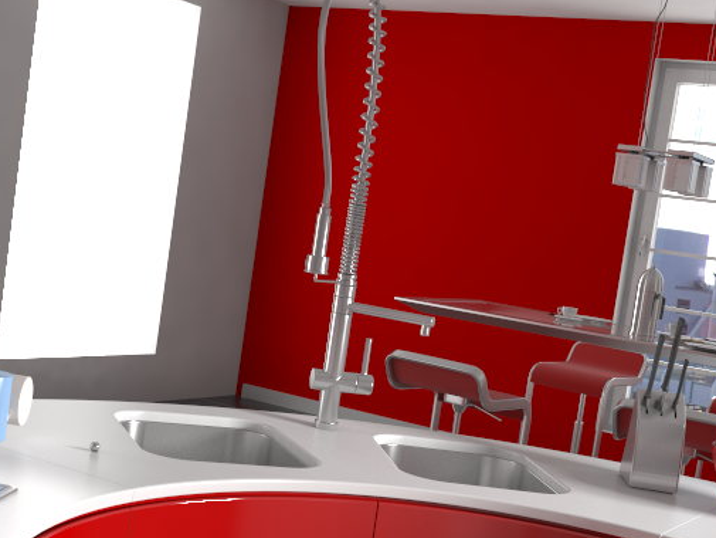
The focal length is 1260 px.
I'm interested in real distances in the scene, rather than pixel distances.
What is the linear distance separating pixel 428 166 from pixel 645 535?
19.1ft

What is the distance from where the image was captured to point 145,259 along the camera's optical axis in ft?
25.2

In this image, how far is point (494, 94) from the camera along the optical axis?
7543 millimetres

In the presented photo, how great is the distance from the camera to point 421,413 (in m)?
7.71

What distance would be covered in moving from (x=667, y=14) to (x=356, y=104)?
2.07m

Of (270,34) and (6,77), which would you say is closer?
(6,77)

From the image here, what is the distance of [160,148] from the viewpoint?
7.66m

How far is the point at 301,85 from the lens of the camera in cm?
823

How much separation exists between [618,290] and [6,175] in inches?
134

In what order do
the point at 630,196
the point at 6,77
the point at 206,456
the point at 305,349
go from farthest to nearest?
the point at 305,349 > the point at 630,196 > the point at 6,77 > the point at 206,456

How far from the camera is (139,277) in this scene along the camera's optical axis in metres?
7.71

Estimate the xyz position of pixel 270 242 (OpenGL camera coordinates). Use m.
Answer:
(-0.58, 0.18, -8.32)

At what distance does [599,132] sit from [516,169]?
533 mm

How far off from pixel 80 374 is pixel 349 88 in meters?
2.51

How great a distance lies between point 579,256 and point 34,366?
10.2 ft

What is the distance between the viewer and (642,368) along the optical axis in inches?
237

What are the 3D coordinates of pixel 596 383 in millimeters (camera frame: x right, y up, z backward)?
(1089, -527, -5769)

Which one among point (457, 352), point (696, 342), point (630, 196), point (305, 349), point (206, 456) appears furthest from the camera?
point (305, 349)

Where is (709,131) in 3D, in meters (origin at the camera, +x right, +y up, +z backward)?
(1.94, 0.76, -7.01)

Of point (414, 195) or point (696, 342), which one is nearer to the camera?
point (696, 342)

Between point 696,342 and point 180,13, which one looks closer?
point 696,342

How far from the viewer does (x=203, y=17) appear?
24.8 ft

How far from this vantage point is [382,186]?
7.90m
